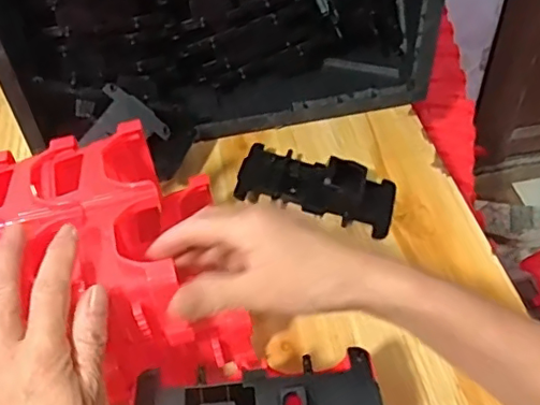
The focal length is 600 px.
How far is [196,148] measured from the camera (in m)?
0.64

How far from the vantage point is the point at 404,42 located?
2.220ft

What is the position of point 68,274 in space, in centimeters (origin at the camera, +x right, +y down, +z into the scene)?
(-11.4, 4.0, 33.3)

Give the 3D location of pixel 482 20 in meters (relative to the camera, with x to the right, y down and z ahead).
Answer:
(0.361, -0.308, 1.035)

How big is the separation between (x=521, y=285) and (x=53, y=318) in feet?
3.25

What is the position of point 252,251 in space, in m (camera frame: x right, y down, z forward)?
(-0.010, 0.028, 0.345)

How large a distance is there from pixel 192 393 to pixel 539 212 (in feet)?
3.42

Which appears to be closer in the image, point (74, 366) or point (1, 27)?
point (74, 366)

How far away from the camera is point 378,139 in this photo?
64.1 cm

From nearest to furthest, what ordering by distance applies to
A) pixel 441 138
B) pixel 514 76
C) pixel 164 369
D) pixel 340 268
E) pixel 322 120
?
pixel 340 268, pixel 164 369, pixel 322 120, pixel 441 138, pixel 514 76

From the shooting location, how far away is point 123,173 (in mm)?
467

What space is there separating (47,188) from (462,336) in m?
0.28

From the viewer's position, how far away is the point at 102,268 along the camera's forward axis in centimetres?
36.3

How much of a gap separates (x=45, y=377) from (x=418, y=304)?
0.20 m

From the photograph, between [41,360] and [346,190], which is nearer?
[41,360]

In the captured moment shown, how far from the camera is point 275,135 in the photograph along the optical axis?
0.65 meters

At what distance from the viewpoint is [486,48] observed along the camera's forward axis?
3.536 ft

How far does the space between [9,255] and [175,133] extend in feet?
0.89

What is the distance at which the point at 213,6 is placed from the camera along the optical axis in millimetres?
607

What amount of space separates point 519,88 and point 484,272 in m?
0.77

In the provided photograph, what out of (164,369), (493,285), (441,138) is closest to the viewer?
(164,369)

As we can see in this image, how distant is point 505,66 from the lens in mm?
1116

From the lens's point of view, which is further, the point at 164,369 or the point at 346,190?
the point at 346,190
